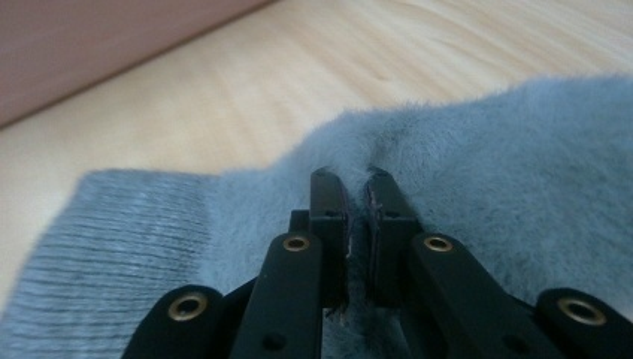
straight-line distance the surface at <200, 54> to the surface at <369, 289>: 19.1 centimetres
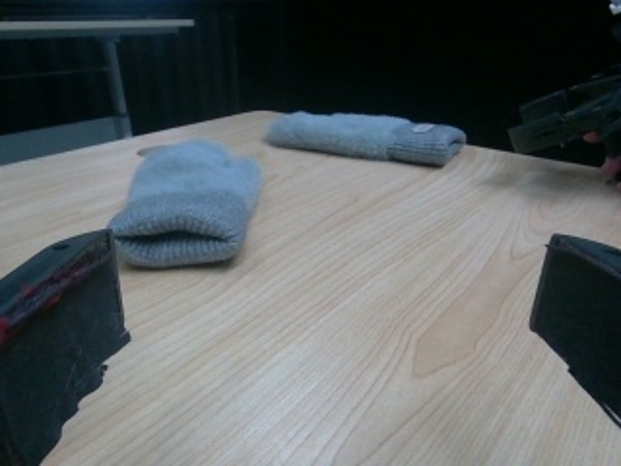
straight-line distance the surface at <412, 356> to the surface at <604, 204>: 25.9 centimetres
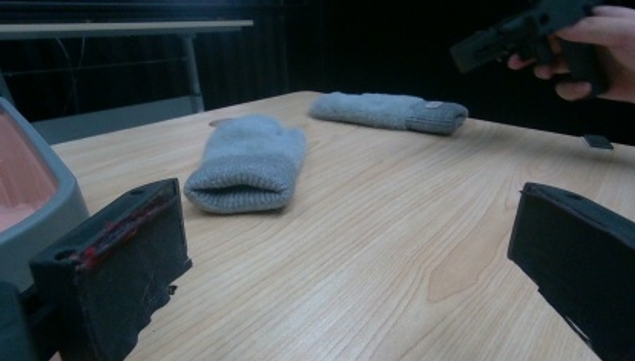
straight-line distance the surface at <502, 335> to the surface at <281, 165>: 18.7 centimetres
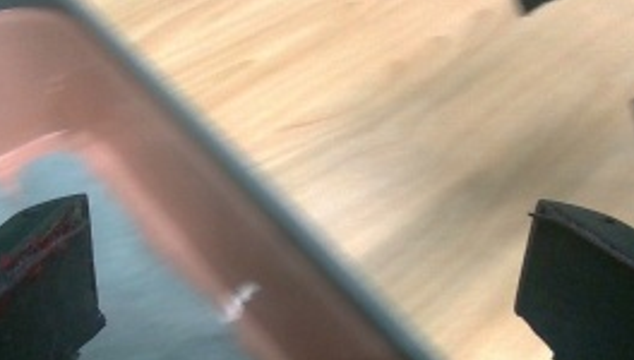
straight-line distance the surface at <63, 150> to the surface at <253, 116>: 10.8 centimetres
